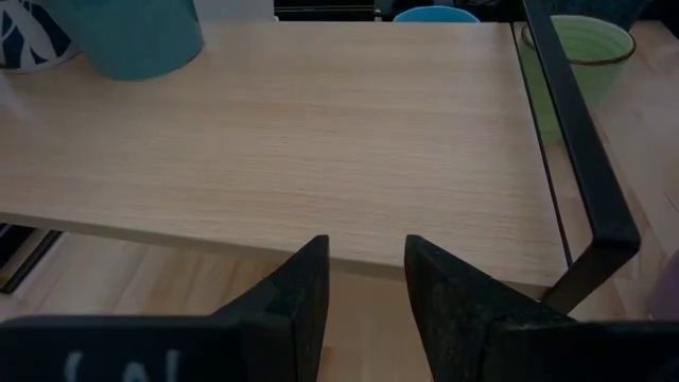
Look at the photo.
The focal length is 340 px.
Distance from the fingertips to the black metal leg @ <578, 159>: 7cm.
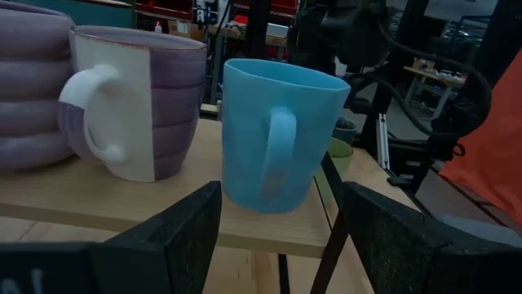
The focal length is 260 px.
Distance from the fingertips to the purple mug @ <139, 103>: 11cm.
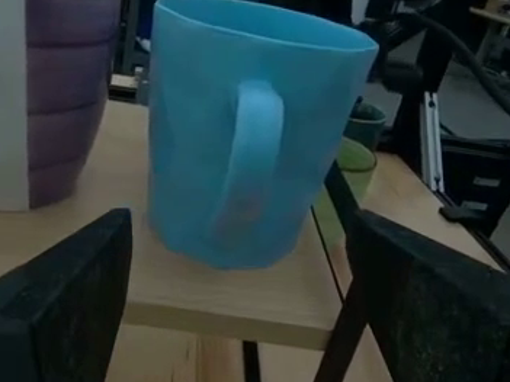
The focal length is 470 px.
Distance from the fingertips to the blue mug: 4cm.
